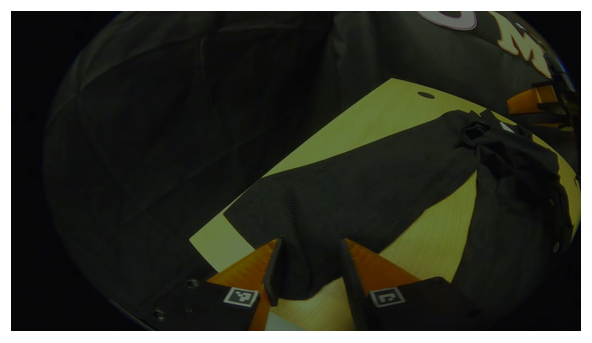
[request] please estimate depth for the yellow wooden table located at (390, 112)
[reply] roughly 31.2 cm
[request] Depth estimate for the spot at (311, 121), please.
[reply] roughly 80.9 cm
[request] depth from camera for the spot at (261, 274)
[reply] roughly 8.7 cm
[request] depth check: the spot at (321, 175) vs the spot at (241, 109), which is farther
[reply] the spot at (241, 109)
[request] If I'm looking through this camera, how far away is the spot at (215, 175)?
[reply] roughly 45.6 cm
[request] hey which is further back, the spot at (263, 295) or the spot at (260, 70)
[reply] the spot at (260, 70)
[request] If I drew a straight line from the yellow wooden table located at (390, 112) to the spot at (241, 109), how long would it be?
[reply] roughly 35.3 cm
